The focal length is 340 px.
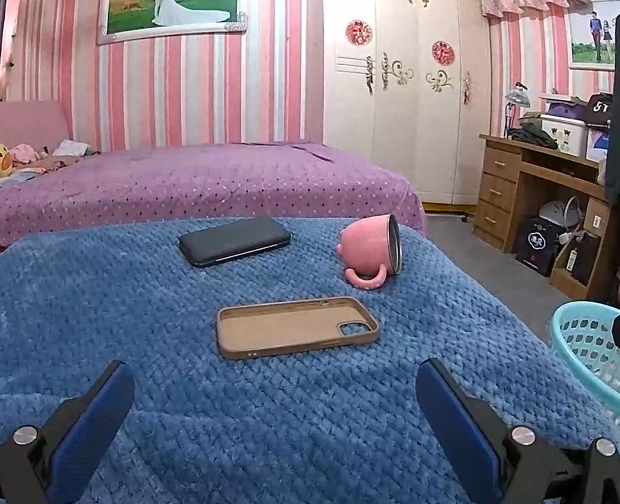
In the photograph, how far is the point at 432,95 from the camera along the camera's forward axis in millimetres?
2464

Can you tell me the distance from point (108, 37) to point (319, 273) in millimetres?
3131

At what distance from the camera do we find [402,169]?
2.63 m

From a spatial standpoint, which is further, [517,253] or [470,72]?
[470,72]

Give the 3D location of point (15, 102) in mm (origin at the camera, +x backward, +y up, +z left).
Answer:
(-1603, 1115, 2034)

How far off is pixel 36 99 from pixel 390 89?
2.85 m

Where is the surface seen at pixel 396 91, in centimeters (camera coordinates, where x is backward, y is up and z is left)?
(-240.2, 122.5, -68.5)

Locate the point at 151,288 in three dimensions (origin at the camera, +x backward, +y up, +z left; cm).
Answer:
(-37.6, -4.2, 18.6)

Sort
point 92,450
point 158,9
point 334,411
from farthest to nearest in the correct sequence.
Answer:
point 158,9 → point 334,411 → point 92,450

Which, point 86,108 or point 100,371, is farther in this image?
point 86,108

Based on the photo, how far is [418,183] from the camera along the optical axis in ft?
8.87

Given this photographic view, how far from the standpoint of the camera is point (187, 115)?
267.6 centimetres

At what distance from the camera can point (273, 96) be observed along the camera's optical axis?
9.156 ft

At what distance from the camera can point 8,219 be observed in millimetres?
882

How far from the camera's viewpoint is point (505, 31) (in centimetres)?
220.1

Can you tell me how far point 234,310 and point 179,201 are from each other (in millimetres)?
808

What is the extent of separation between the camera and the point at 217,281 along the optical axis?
402mm

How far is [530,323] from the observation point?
1.26 m

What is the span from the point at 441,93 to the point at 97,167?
2.54 metres

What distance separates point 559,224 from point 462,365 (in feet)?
6.59

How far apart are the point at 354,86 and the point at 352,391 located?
247.9cm

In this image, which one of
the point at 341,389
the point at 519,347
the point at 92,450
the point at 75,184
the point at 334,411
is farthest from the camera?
the point at 75,184

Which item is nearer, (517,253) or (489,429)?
(489,429)
